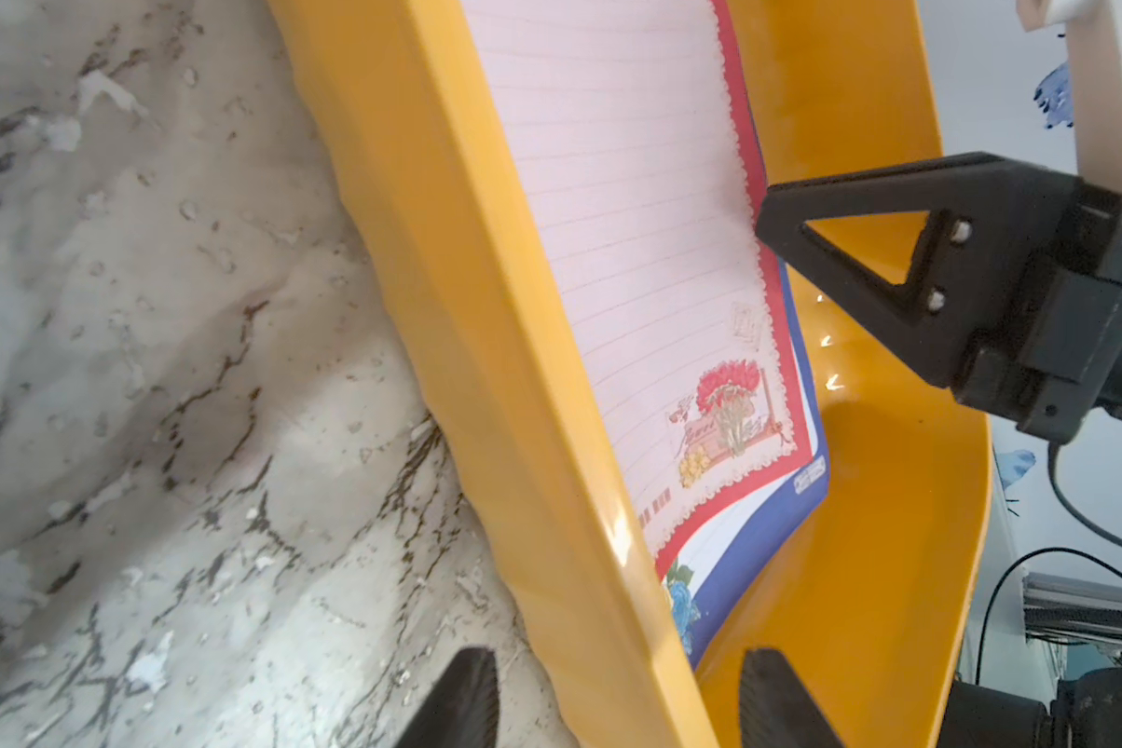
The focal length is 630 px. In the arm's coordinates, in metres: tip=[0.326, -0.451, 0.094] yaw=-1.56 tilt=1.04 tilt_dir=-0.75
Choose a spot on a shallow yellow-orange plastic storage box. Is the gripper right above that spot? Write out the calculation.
Shallow yellow-orange plastic storage box: pixel (863, 595)
Where the gripper would land: (372, 602)
Error right in the image ~ 0.183 m
Error up in the image ~ -0.020 m
Image right, in the arm's axes = (cos(yaw), sin(yaw)) = (cos(-1.56), sin(-1.56)) = (0.011, -1.000)
Image up, in the arm's axes = (-sin(yaw), cos(yaw)) = (1.000, 0.011)
Move = error right * image right + error up * image up = 0.183 * (0.011, -1.000) + (-0.020) * (1.000, 0.011) = (-0.018, -0.183) m
Target = tip + move = (0.326, -0.451) + (-0.018, -0.183) = (0.308, -0.634) m
Distance to move = sqrt((-0.018)**2 + (-0.183)**2) = 0.184 m
Lined up (within 0.02 m)? 0.184 >= 0.02, so no
